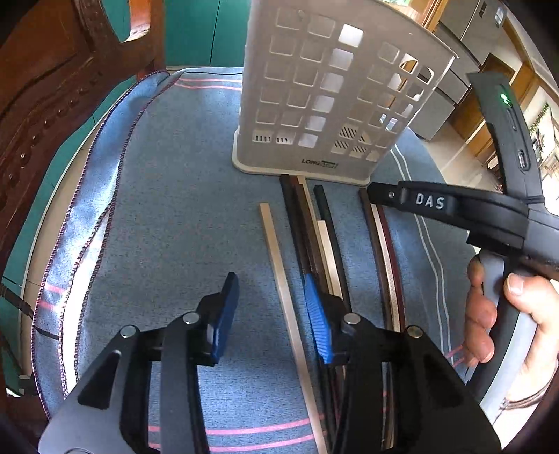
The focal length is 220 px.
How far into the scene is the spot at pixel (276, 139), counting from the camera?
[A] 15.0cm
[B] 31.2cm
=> [A] 15.0cm
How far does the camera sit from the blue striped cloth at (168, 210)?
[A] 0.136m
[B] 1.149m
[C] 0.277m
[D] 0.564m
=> [A] 0.136m
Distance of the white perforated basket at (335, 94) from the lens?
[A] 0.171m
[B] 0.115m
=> [B] 0.115m
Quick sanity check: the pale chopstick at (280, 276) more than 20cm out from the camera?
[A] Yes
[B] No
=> [B] No
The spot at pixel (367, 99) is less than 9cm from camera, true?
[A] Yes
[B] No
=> [B] No
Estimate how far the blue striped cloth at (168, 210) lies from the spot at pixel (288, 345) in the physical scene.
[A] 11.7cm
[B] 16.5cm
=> [A] 11.7cm
